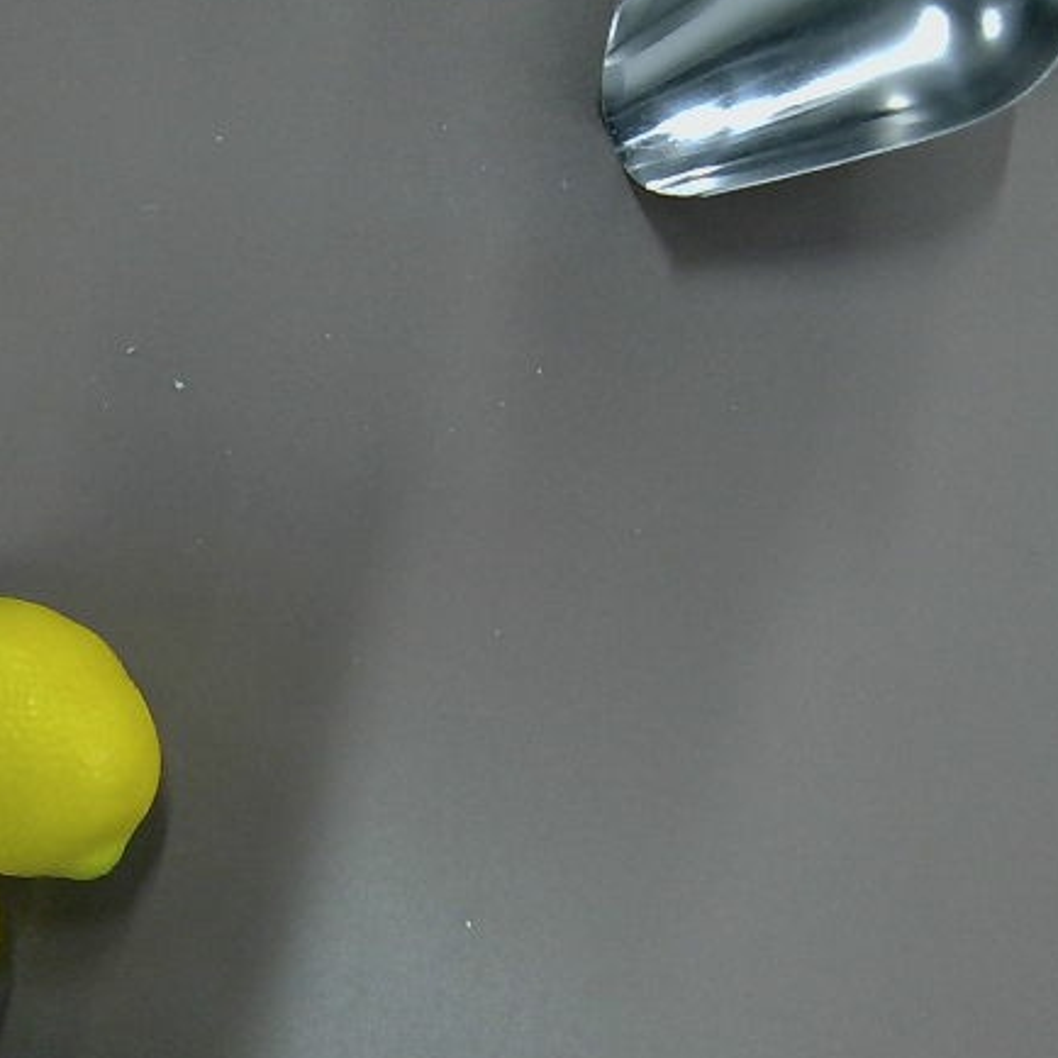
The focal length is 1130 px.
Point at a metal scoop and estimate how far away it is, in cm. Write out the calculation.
Location: (834, 64)
Edge pixels: (600, 81), (1042, 81)
Size in the image = 1042 - 600 = 442 px
Physical size ~ 13.5 cm
Depth = focal length * physical size / size in the image = 1130 * 13.5 / 442 = 34.5 cm
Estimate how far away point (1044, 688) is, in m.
0.375
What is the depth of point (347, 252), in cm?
37.7
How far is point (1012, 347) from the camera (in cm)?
37.8
